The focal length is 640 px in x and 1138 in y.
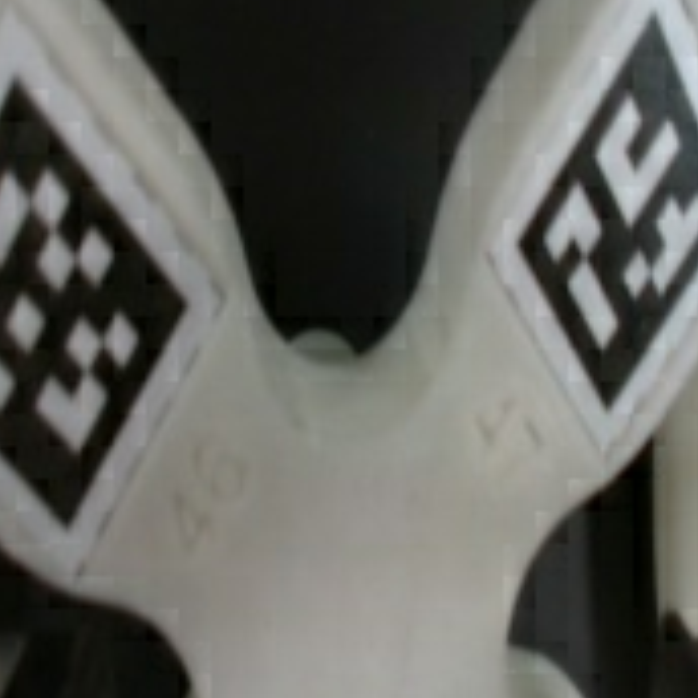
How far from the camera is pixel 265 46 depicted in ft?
0.408

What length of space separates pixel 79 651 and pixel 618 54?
0.239 ft

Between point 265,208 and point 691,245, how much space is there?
2.85 inches

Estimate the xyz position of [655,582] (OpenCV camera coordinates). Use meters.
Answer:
(0.061, 0.026, 0.129)

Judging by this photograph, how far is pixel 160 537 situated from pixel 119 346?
0.48 inches

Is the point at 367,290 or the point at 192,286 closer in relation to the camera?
the point at 192,286

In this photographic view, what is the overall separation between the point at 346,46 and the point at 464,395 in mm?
63

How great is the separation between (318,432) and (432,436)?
0.046ft

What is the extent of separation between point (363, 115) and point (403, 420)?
0.057 meters

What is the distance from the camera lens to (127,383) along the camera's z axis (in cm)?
6.8

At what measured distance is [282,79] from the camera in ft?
0.408

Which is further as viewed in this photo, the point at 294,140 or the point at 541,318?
the point at 294,140

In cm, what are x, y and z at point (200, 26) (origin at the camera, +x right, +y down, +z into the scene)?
(-2.8, -3.5, 12.3)

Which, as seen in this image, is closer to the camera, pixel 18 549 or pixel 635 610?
pixel 18 549

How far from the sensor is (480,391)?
0.078 metres

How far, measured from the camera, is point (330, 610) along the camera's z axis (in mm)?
81

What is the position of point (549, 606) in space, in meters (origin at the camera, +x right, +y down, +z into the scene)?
(0.039, 0.028, 0.126)

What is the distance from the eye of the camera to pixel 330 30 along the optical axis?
0.415 ft

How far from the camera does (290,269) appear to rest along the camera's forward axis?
0.400ft

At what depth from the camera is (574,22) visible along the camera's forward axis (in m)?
0.074

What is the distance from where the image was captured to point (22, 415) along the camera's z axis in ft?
0.221
